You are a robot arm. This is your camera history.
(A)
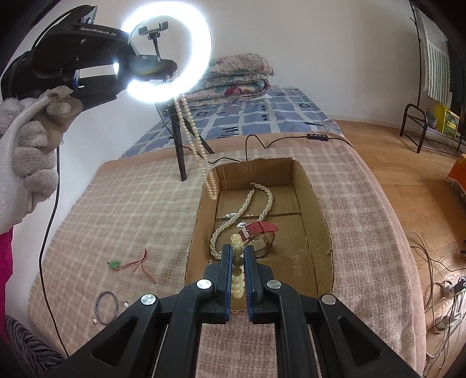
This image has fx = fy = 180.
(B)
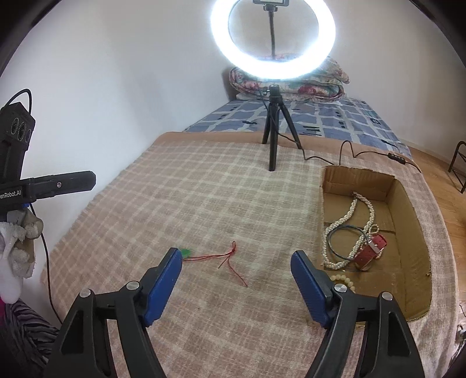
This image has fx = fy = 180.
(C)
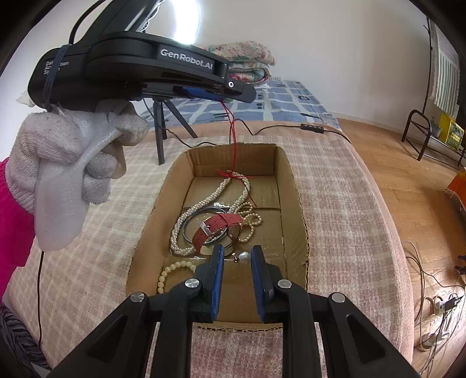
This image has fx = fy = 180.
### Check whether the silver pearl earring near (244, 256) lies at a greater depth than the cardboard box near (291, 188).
No

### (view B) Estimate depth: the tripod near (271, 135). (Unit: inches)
I'd estimate 15.7 in.

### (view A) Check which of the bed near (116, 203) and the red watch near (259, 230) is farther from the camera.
My answer is the bed.

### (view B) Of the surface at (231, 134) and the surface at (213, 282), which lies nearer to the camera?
That's the surface at (213, 282).

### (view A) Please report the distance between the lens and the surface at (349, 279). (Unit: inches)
The depth is 8.1 in.

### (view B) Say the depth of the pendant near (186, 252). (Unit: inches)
Looks like 11.0 in.

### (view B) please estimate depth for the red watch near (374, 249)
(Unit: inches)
It's 6.6 in away.

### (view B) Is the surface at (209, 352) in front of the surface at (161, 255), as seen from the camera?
Yes

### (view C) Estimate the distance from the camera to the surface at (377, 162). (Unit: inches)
The camera is 34.1 in from the surface at (377, 162).

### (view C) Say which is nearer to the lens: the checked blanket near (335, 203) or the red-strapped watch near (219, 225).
Going with the red-strapped watch.

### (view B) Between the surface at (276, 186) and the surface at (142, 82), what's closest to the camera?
The surface at (276, 186) is nearer the lens.

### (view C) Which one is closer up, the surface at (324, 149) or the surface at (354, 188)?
It's the surface at (354, 188).

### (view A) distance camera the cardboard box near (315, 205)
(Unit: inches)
Around 9.7 in.

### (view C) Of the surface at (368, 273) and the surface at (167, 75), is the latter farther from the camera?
No

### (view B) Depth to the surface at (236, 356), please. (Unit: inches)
6.2 in, roughly.

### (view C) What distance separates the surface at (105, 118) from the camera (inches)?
Approximately 3.4 in.

